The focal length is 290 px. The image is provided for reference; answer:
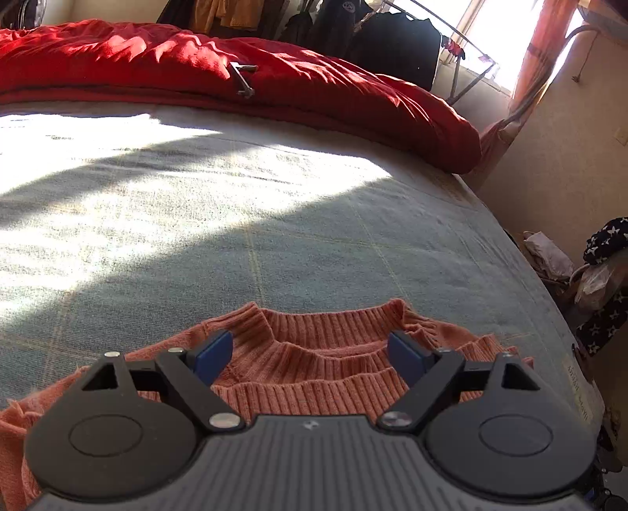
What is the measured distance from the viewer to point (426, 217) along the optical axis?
1.532 ft

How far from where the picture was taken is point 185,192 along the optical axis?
0.29 meters

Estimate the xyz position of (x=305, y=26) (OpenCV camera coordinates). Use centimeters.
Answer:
(-2.9, -137.1, 126.3)

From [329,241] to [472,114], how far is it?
2235 mm

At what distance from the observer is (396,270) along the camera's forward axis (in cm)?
32.5

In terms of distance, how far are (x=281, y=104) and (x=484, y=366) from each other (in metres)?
0.62

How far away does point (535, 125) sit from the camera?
1.28m

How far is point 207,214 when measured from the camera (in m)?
0.28

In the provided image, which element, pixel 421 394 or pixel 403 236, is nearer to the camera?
pixel 421 394

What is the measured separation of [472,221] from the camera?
587mm

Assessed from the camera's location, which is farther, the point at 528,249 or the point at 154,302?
the point at 528,249

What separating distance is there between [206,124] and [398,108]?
48.0 centimetres

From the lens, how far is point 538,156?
50.91 inches

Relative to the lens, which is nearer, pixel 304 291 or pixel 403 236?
pixel 304 291

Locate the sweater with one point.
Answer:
(314, 377)

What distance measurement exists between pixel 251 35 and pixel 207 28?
9.37 inches

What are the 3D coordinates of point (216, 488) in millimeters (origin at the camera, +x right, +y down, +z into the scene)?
(-17, 40, 39)

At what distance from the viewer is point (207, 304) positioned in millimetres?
210
